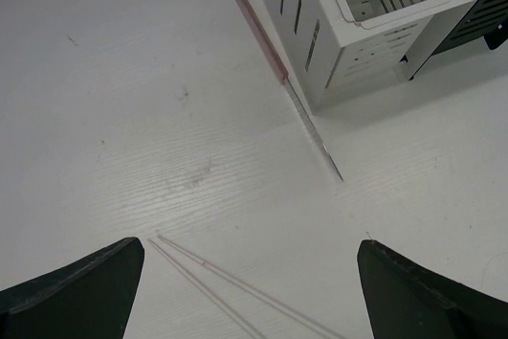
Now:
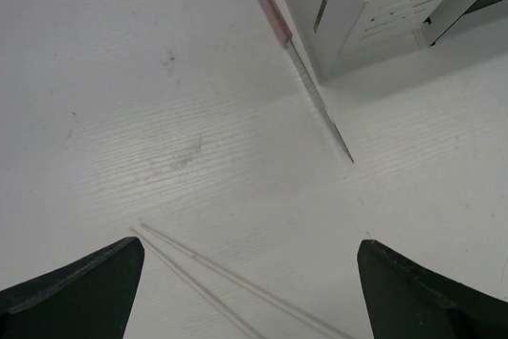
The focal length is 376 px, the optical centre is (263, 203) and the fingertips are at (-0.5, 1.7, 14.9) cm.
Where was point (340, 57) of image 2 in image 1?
[327, 92]
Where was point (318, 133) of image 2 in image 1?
[312, 156]
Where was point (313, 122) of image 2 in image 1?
[308, 146]
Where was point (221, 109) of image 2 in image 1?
[228, 136]
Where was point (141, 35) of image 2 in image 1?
[160, 76]
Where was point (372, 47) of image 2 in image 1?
[358, 82]
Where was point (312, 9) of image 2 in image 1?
[303, 52]
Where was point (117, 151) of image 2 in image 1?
[138, 173]
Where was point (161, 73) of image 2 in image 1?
[177, 106]
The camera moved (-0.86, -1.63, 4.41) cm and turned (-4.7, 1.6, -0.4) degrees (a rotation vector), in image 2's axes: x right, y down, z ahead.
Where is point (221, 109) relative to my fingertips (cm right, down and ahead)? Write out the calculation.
In image 1: (228, 136)
Lens distortion: small
With the camera's turn undone = (228, 136) rotated by (4.7, -1.6, 0.4) degrees = (217, 103)
Disparity in y = 103 - 109 = -6 px, too small to triangulate
Estimated depth ≈ 32.3 cm
Right of the camera = (x - centre x) × depth / focal length = (221 - 263) × 32.3 / 376 = -3.6 cm
Down from the camera = (y - centre y) × depth / focal length = (109 - 203) × 32.3 / 376 = -8.1 cm
Offset = (right, down, depth) - fingertips = (-3.6, -8.1, 32.3) - (-0.5, 1.7, 14.9) = (-3.1, -9.8, 17.4) cm
Is that point where the fingertips would close? no
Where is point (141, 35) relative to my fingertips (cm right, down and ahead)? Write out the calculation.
In image 1: (160, 76)
Lens distortion: small
With the camera's turn undone = (160, 76) rotated by (4.7, -1.6, 0.4) degrees = (146, 39)
Disparity in x = 146 - 141 = 5 px, too small to triangulate
Estimated depth ≈ 32.3 cm
Right of the camera ≈ -10.6 cm
Down from the camera ≈ -14.6 cm
Offset = (right, down, depth) - fingertips = (-10.6, -14.6, 32.3) - (-0.5, 1.7, 14.9) = (-10.1, -16.3, 17.4) cm
Is that point where the fingertips would close? no
